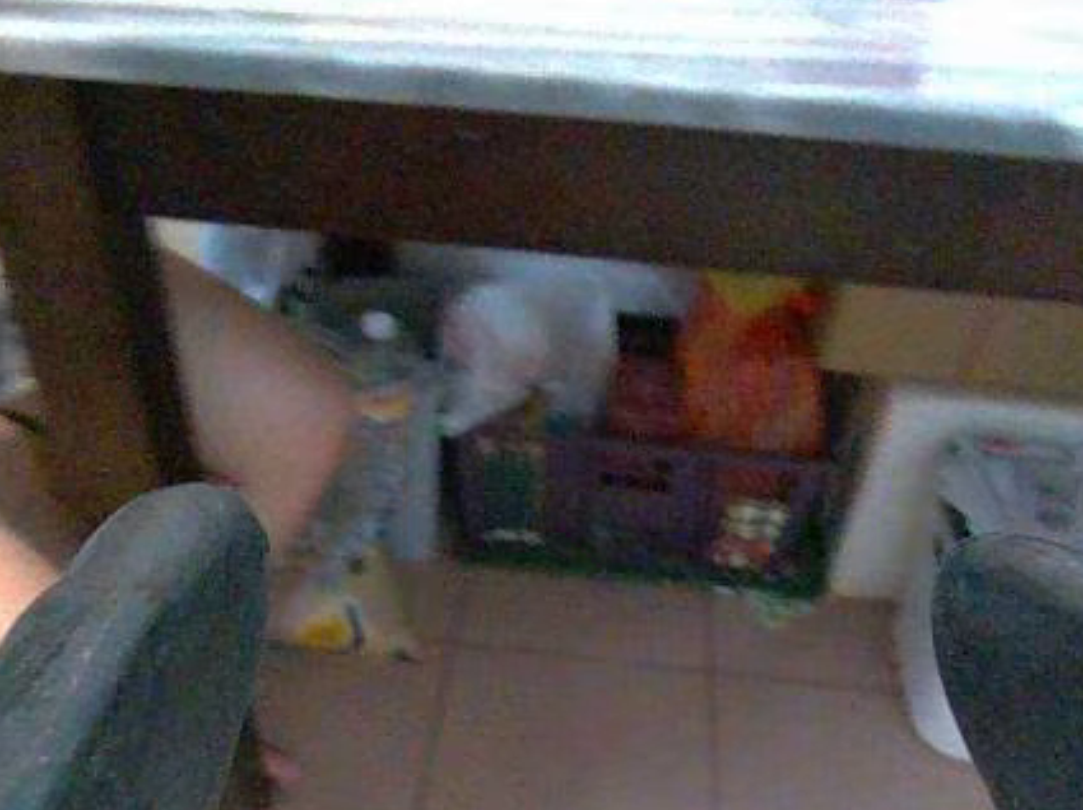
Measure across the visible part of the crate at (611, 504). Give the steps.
True size ≈ 41.7 cm
Edge pixels: (457, 487), (819, 528)
Apparent size = √((819 - 457)² + (528 - 487)²) = 364 px
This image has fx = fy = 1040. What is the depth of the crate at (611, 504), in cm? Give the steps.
Distance = focal length · true size / apparent size = 1040 · 41.7 / 364 = 119.1 cm
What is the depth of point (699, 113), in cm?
40.5
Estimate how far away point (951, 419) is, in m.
1.021
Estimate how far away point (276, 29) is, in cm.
43.3
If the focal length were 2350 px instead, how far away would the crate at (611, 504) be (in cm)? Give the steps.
Distance = focal length · true size / apparent size = 2350 · 41.7 / 364 = 269.2 cm
